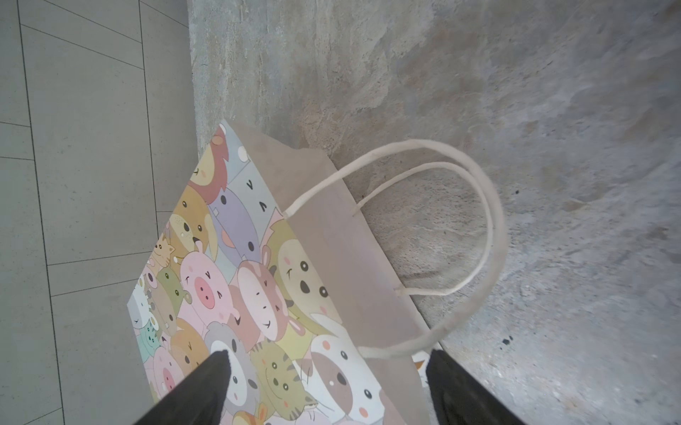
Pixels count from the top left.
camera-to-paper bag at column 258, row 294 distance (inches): 6
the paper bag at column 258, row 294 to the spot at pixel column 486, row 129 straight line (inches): 7
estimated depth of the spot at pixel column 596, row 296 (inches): 5
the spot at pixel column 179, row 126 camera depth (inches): 15
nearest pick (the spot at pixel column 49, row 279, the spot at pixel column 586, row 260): spot at pixel column 586, row 260
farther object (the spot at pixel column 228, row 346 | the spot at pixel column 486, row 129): spot at pixel column 228, row 346
